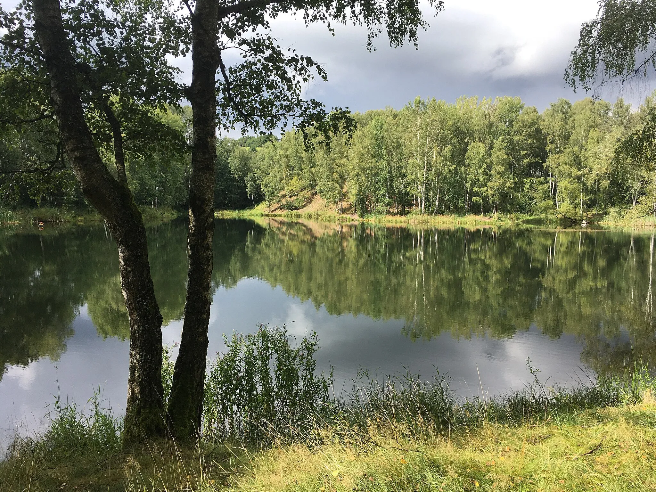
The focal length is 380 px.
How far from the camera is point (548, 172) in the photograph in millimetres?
50156

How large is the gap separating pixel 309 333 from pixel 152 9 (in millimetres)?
7879

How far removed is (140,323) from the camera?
13.0 feet

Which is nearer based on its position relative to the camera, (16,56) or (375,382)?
(16,56)

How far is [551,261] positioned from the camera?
2133 centimetres

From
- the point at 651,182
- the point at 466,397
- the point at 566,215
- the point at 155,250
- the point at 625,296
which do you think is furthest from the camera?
the point at 566,215

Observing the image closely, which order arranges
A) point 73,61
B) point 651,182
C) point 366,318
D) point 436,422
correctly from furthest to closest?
point 651,182
point 366,318
point 436,422
point 73,61

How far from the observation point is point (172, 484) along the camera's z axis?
10.2 feet

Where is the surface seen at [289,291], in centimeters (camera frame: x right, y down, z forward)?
(-158, 186, 1537)

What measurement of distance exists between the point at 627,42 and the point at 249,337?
846 cm

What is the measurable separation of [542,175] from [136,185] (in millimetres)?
52892

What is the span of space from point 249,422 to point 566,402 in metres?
4.52

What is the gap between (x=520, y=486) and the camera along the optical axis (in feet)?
8.26

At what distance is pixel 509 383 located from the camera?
7348 millimetres

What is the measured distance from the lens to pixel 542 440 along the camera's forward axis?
3.57 m

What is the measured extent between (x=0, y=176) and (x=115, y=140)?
1.93 m

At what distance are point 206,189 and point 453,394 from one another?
5.25 meters

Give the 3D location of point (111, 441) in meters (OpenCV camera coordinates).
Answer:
(-2.60, 2.35, 4.55)

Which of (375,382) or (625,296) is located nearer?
(375,382)

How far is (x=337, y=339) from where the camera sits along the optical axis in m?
9.85

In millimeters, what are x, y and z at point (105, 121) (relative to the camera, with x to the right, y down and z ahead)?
(-2907, -1629, 4961)

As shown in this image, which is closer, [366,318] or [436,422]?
[436,422]

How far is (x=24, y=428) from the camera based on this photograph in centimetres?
582
